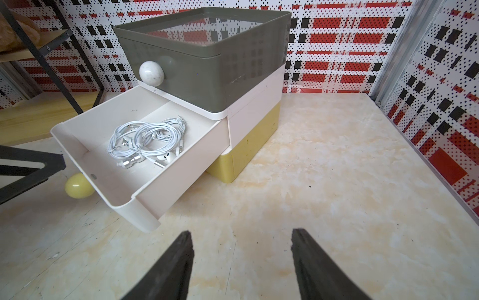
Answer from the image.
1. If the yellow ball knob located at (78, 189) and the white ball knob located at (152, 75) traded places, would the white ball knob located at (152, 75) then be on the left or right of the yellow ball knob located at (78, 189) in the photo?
left
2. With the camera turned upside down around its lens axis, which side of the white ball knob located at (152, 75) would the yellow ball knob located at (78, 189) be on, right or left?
right
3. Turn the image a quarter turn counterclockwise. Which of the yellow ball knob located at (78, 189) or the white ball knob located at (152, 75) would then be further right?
the yellow ball knob
